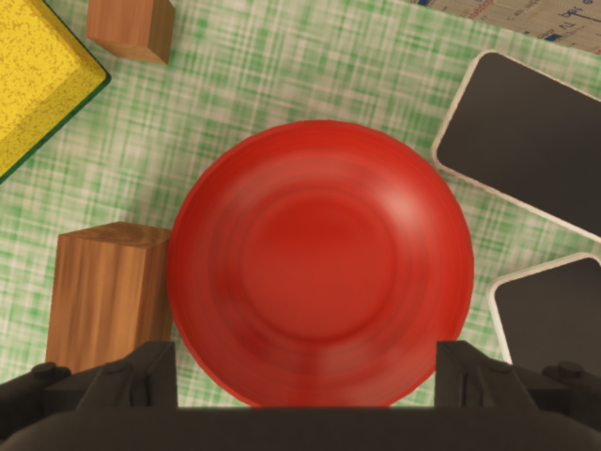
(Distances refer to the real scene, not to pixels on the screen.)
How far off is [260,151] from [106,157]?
0.101 meters

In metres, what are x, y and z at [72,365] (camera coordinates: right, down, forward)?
(-0.110, 0.067, 0.192)

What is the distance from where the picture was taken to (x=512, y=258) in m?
0.252

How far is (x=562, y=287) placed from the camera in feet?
0.805

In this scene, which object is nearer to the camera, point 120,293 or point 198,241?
point 120,293

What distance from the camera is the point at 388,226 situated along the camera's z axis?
0.798ft

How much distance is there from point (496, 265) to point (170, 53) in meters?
0.239

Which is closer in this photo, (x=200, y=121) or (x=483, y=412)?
(x=483, y=412)

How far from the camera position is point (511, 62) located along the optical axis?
9.08 inches

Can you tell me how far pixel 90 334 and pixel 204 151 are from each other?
0.389 ft

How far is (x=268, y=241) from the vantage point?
246 mm

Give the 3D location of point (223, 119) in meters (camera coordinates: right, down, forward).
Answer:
(-0.047, -0.064, 0.242)

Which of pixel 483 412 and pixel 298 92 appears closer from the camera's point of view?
pixel 483 412

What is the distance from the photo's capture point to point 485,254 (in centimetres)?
25.1

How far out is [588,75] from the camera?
0.239 metres

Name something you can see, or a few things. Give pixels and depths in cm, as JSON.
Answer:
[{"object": "block", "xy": [108, 294], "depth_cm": 18.8}, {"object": "phone", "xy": [526, 141], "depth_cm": 23.6}, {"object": "bowl", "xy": [319, 268], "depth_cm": 24.8}]

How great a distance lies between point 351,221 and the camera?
0.803ft

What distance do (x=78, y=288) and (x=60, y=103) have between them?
0.347 feet
